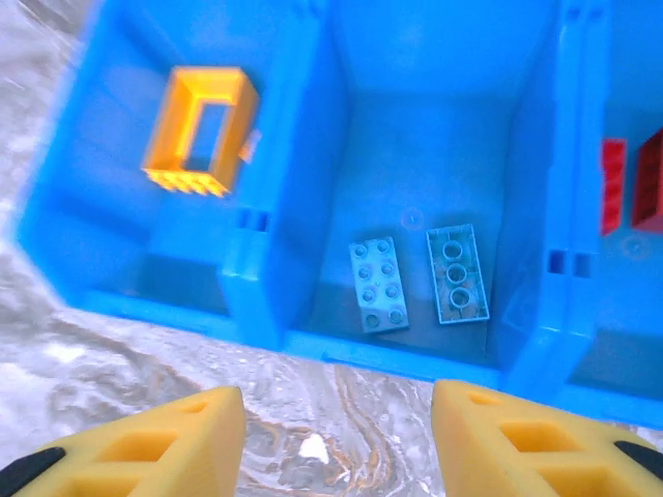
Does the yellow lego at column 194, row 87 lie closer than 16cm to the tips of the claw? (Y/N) N
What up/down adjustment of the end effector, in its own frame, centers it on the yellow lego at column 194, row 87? 5.0cm up
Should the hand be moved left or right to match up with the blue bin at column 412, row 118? right
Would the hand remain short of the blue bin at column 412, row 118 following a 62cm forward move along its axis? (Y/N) N
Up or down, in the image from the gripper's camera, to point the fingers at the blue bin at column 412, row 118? up
